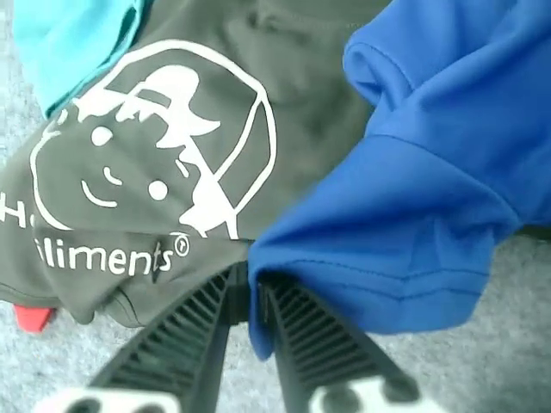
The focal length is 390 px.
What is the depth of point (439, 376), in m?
0.193
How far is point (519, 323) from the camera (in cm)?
18.3
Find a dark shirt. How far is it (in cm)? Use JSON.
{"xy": [173, 130], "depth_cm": 19.5}
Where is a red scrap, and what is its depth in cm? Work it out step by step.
Location: (34, 317)
Opposite edges: (32, 333), (34, 307)
Span in pixels = sqrt((34 - 32)**2 + (333 - 307)**2) = 26 px
Real span ~ 1.9 cm
Depth = focal length * real span / span in pixels = 390 * 1.9 / 26 = 28.5 cm
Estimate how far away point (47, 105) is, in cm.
25.2
